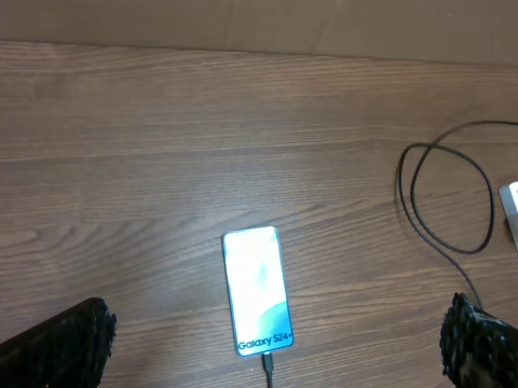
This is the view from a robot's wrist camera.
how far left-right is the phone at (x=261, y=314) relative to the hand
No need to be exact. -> Left: 3 cm
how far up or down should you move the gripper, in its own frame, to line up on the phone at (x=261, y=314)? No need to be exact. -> Down: 27 cm
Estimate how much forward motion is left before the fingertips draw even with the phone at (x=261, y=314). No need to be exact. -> 27 cm
